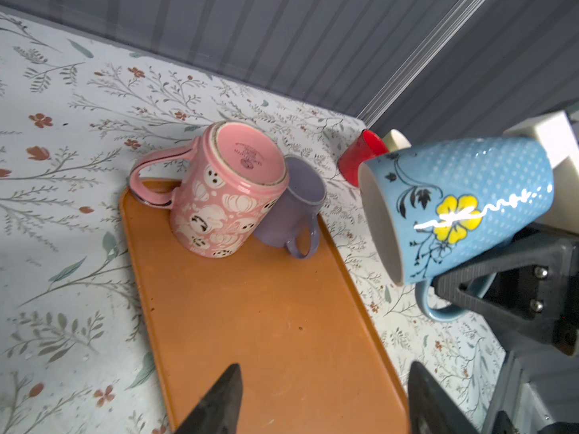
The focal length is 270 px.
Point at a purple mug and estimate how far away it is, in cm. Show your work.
Position in the image: (297, 209)
Endpoints: (282, 247), (316, 171)
Apparent size = sqrt((316 - 282)^2 + (247 - 171)^2) = 83 px
True size: about 10.4 cm
Distance from the camera = focal length * true size / apparent size = 270 * 10.4 / 83 = 33.8 cm
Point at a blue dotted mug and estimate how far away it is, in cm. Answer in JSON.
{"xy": [459, 209], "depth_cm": 14.5}
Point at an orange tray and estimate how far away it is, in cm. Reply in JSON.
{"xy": [272, 316], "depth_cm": 31.1}
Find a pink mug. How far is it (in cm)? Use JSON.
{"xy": [227, 193], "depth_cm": 22.9}
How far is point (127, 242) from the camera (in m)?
0.247
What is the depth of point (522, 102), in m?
0.610
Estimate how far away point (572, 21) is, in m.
0.544
